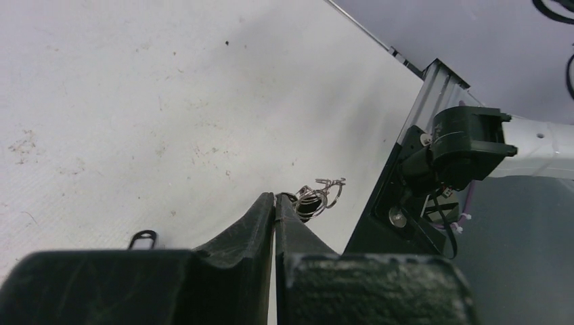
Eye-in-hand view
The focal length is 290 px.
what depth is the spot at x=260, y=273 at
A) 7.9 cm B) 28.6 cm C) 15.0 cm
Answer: A)
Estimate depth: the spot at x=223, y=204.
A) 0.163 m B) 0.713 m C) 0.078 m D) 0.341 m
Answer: D)
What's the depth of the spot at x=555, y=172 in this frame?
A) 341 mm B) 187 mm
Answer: A)
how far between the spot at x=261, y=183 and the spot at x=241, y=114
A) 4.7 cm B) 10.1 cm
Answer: B)
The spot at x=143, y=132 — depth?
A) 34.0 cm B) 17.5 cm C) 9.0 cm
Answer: A)
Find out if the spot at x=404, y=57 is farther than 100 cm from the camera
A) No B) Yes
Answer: A)
